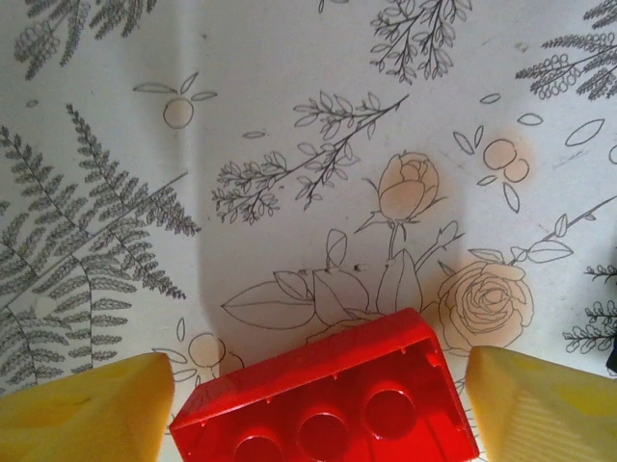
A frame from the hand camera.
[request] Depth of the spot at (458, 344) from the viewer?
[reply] 10.5cm
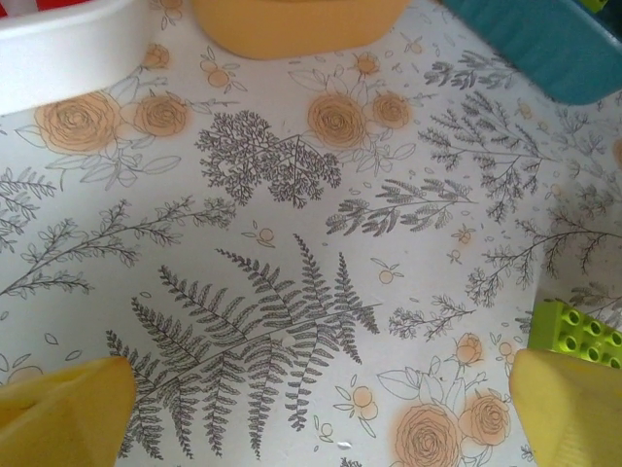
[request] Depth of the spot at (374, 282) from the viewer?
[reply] 21.9cm
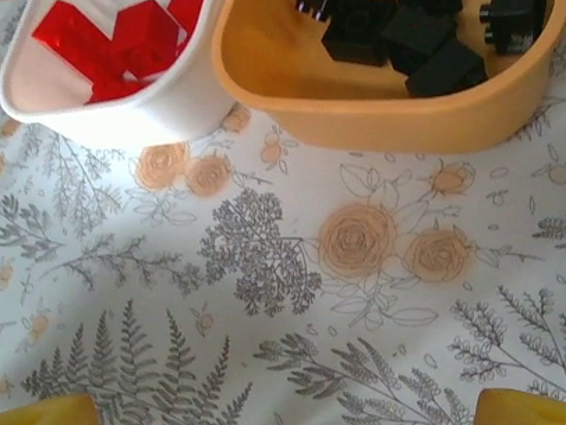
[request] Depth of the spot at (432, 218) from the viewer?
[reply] 26.1cm
